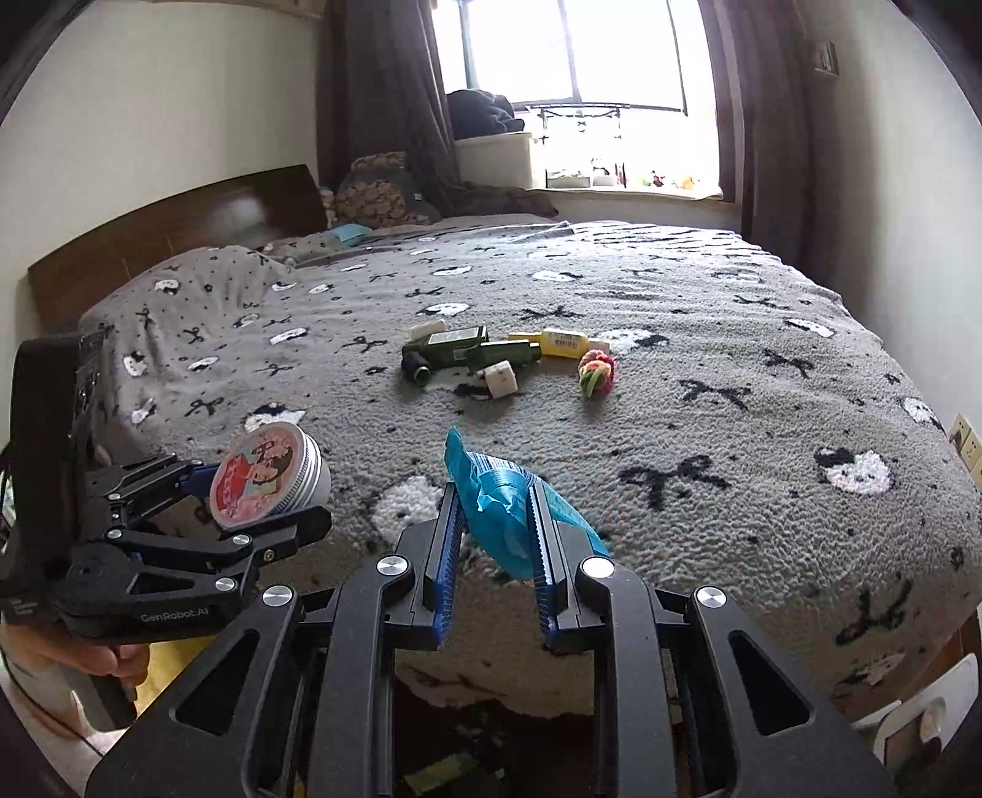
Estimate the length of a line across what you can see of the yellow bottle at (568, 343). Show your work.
Physical span ≈ 12.9 cm
Edge pixels: (507, 336), (610, 349)
Apparent span = √((610 − 507)² + (349 − 336)²) = 104 px
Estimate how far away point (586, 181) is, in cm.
166.8
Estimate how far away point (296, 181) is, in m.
1.495
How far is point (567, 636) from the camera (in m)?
0.061
